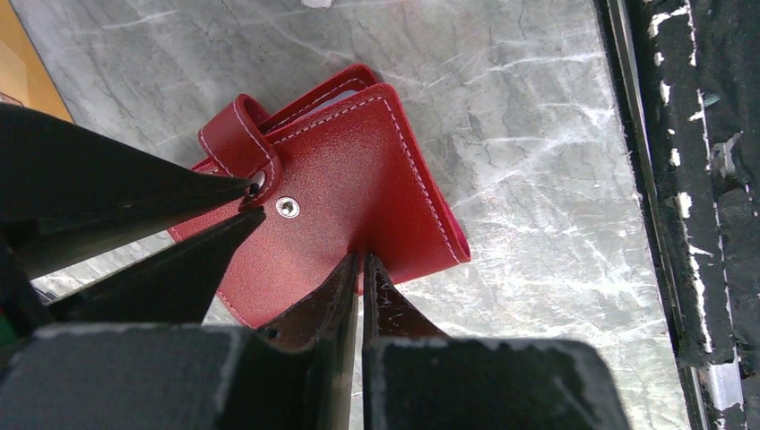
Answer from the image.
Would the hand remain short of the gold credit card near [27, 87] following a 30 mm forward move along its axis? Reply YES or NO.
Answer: YES.
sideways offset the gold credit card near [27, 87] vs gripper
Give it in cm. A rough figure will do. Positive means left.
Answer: 13
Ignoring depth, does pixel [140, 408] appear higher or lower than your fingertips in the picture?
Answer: Lower.
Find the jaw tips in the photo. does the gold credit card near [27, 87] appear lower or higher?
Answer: Higher.
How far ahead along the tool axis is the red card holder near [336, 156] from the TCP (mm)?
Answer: 13
